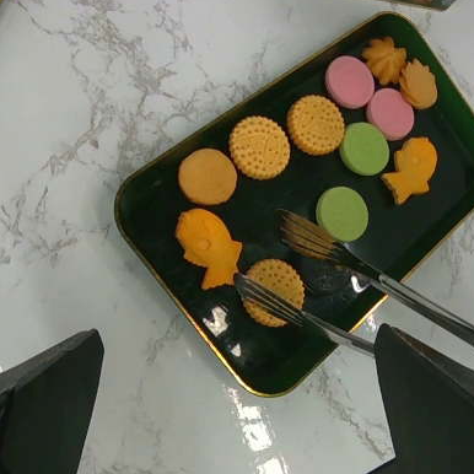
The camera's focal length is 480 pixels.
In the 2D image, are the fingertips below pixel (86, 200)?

Yes.

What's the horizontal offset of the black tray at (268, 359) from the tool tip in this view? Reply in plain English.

Close to 2.1 centimetres right.

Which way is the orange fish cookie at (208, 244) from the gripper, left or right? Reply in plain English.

It's left for the orange fish cookie at (208, 244).

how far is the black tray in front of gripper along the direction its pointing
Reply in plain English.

It's 9.9 centimetres.

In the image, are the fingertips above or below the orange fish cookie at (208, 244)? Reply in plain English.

In the image, the fingertips are below the orange fish cookie at (208, 244).

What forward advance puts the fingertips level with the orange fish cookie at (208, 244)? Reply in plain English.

14.8 centimetres or so.

